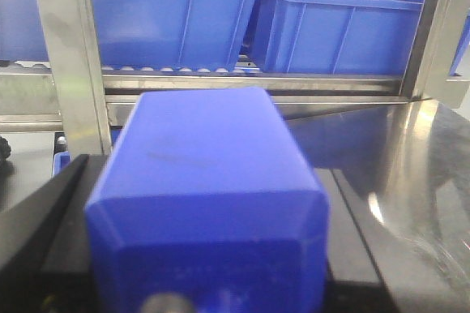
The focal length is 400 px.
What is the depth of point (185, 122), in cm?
10.7
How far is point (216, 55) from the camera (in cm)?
74.2
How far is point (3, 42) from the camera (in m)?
0.589
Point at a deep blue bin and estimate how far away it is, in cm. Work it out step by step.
Location: (206, 209)
Opposite edges: (88, 202), (327, 202)
Apparent size = 327 - 88 = 239 px
True size ≈ 4.1 cm
Distance = focal length * true size / apparent size = 400 * 4.1 / 239 = 6.9 cm
